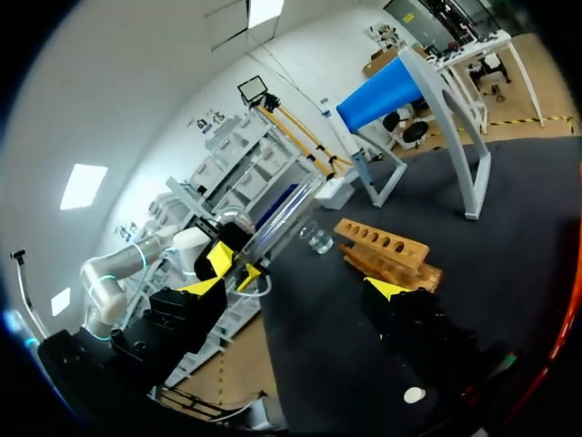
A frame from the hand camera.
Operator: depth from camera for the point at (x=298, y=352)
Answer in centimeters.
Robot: about 32.4 centimeters
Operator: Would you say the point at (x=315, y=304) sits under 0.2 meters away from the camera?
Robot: no
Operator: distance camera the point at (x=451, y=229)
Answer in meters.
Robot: about 0.247 meters
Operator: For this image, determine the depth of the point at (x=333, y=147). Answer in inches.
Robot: about 101.4 inches
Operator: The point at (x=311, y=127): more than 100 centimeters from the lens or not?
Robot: yes
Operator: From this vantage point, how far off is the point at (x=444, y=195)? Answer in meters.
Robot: about 0.307 meters
